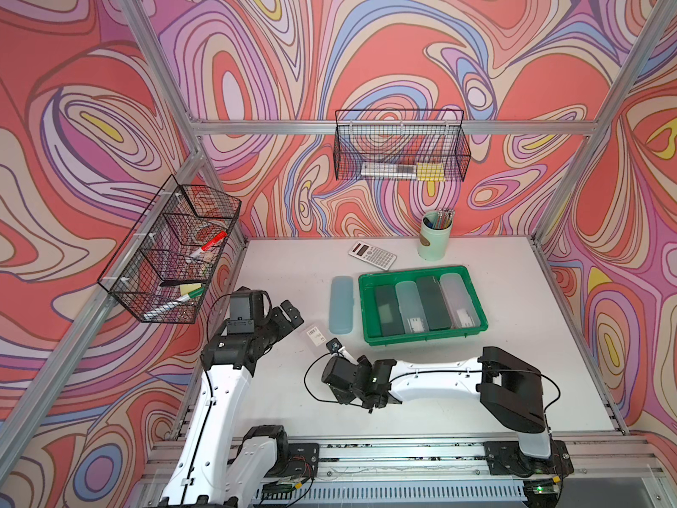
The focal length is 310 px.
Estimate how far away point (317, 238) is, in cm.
125.9
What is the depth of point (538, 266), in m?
1.150
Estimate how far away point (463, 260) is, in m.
1.163
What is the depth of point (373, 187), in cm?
110.0
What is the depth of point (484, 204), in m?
1.164
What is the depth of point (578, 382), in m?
0.929
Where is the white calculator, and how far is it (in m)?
(381, 258), 1.150 m
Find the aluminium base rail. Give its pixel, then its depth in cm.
(420, 475), 73.7 cm
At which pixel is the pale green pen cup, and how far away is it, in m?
(433, 244), 1.099 m
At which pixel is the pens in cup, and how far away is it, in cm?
(444, 217), 106.2 cm
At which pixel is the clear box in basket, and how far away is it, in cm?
(401, 170), 83.7 cm
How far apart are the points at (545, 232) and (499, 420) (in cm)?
95.8
